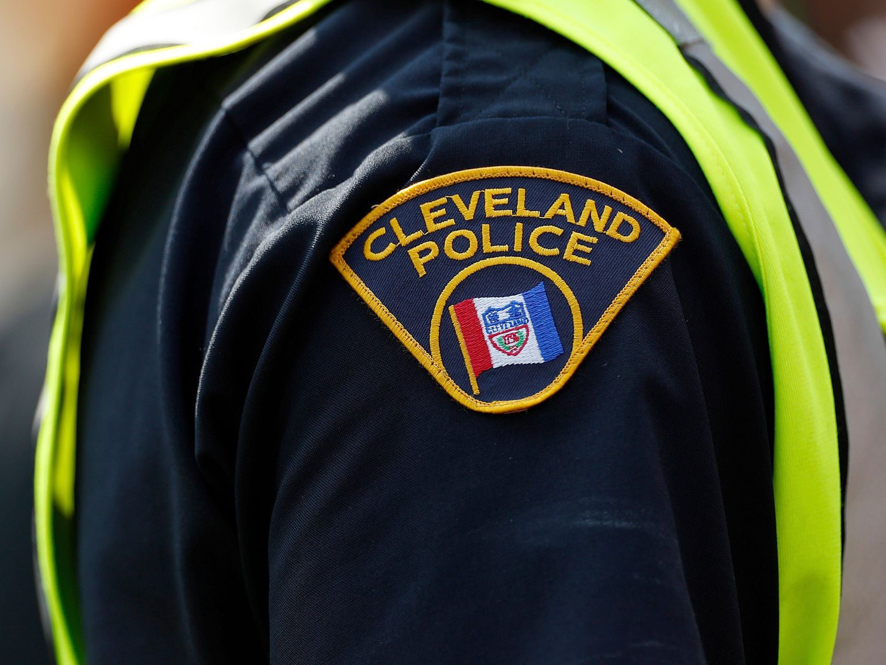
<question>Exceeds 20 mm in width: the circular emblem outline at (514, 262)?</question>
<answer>yes</answer>
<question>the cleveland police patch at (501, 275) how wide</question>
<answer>The cleveland police patch at (501, 275) is approximately 104 mm in width.</answer>
